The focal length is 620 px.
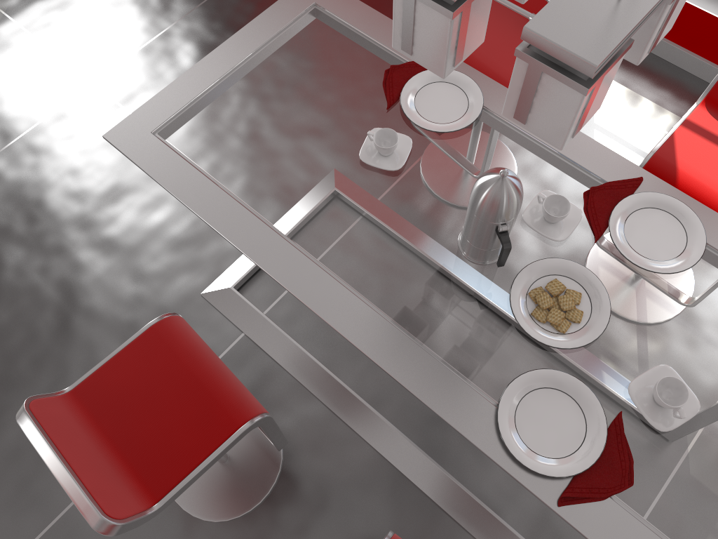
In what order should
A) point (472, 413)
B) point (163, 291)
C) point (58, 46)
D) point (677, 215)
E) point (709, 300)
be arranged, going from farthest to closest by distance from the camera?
point (58, 46) > point (163, 291) > point (677, 215) > point (709, 300) > point (472, 413)

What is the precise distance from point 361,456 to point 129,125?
4.38 feet

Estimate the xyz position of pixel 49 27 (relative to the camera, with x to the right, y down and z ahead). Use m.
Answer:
(-1.60, -1.25, 3.21)

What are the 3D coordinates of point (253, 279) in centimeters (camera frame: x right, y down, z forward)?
(-43, 4, 253)

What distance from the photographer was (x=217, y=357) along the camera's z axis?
5.45 ft

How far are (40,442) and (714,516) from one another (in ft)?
4.63

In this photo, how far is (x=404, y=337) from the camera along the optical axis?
1.34m

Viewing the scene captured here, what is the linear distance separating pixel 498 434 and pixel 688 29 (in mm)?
2450

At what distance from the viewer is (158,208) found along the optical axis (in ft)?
8.83

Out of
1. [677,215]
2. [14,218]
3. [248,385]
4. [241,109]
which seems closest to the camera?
[677,215]

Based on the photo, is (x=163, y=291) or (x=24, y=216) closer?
(x=163, y=291)

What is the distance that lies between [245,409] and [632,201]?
3.47 ft

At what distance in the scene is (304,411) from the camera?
2.28 m

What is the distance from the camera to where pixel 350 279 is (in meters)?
1.40

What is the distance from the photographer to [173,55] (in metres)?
3.09

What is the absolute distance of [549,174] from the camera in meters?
1.52

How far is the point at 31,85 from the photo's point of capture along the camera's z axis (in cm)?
304

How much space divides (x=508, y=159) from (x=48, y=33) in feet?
8.96

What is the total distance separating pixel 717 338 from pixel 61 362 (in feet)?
7.20

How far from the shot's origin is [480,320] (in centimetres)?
135

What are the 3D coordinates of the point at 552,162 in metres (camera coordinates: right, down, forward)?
(0.48, -0.26, 1.53)

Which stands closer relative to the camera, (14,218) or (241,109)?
(241,109)

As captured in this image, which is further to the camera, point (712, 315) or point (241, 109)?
point (241, 109)
